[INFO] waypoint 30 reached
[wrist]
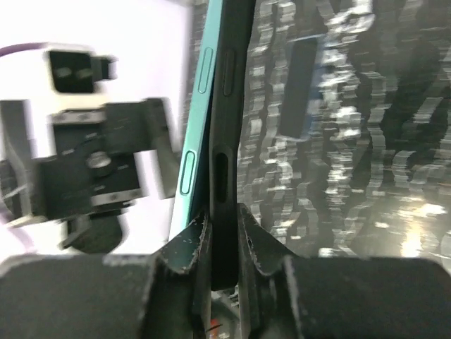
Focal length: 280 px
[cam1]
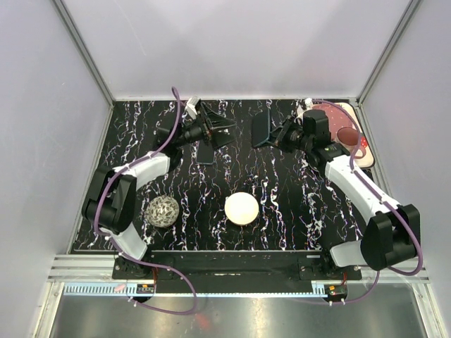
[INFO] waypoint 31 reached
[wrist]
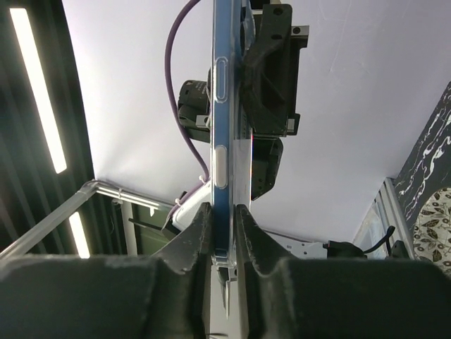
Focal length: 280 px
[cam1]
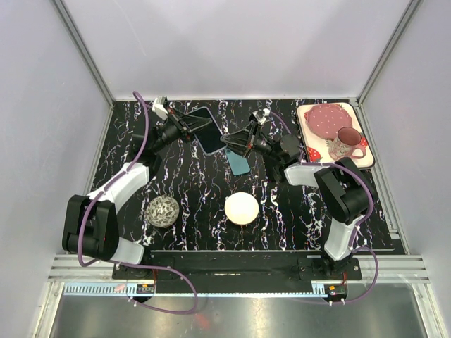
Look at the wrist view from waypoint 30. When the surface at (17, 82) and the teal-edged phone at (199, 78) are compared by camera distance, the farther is the surface at (17, 82).
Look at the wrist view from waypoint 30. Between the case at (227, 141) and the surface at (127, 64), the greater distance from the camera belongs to the surface at (127, 64).
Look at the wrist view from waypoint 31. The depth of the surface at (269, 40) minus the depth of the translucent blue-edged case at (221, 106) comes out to 6.3 cm.
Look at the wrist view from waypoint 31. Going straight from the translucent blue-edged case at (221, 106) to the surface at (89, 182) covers 102.9 cm.
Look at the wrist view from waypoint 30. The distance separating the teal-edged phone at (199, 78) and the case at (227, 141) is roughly 3.0 cm.
